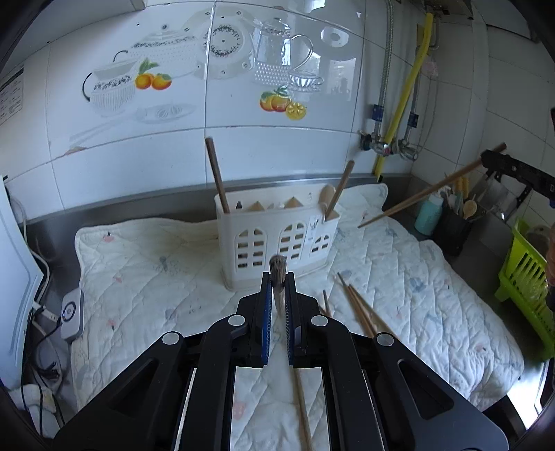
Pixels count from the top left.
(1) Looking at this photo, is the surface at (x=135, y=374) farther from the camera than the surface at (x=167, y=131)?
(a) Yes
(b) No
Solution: b
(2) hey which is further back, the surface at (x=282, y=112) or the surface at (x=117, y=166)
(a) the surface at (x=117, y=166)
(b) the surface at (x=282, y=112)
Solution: b
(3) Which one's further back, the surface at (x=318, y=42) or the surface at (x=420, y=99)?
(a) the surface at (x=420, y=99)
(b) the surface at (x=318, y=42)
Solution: a
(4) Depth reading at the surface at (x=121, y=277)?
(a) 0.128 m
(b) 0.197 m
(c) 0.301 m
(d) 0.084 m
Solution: c
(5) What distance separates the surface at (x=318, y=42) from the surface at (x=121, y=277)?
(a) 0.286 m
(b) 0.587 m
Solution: b
